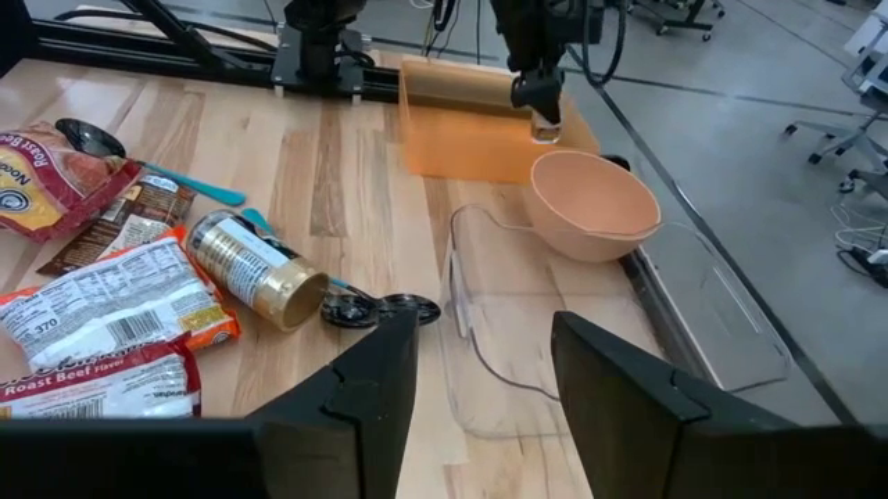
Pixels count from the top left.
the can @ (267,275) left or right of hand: left
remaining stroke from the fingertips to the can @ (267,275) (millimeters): 231
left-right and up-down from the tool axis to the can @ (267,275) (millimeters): left: 152; down: 87
